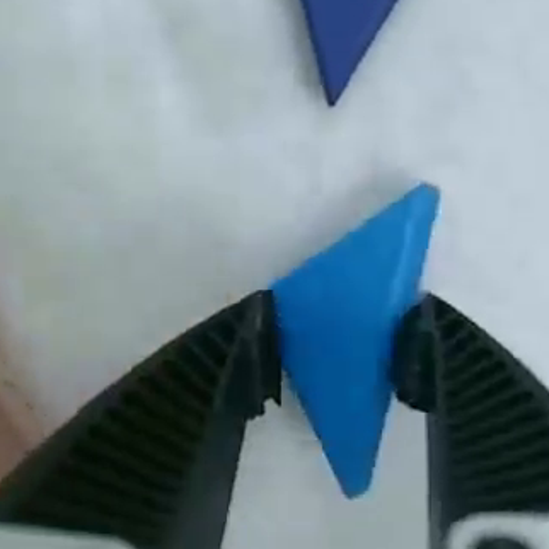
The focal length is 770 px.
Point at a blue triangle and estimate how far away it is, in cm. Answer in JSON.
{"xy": [343, 304], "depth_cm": 12.0}
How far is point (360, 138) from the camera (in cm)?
12.3
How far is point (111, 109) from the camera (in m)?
0.127
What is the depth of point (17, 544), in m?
0.076
